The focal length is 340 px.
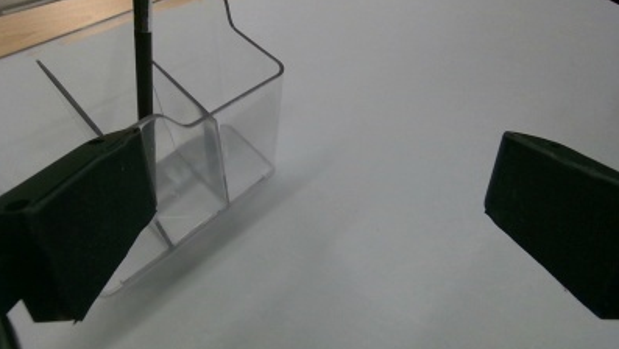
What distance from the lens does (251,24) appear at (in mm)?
318

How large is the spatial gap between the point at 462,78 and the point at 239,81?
21.5cm

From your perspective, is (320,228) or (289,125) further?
(289,125)

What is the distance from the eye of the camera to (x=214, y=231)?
0.201 metres

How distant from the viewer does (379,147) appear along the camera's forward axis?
0.252m

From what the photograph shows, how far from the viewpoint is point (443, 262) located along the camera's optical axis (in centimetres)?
20.8

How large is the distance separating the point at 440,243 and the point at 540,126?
155 millimetres

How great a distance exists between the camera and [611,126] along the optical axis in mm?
296

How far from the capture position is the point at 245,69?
0.179m

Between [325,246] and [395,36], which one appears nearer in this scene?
[325,246]

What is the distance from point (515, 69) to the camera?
325 mm

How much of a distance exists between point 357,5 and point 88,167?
35.2cm

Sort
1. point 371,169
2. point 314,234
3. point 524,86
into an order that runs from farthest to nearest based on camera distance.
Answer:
1. point 524,86
2. point 371,169
3. point 314,234

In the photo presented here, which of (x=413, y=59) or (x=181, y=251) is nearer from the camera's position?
(x=181, y=251)

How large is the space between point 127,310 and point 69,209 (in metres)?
0.139

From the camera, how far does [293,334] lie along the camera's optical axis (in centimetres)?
17.6

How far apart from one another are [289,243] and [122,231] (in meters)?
0.135

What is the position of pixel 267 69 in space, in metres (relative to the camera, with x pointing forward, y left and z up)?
(0.166, 0.021, 0.052)

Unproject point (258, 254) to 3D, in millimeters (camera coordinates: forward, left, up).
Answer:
(197, 30, -47)

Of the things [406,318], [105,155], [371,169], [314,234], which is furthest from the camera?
[371,169]

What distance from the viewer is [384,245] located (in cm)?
21.0

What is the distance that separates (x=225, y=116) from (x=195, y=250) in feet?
0.294

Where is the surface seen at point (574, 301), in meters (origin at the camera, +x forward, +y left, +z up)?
(0.204, -0.158, -0.076)
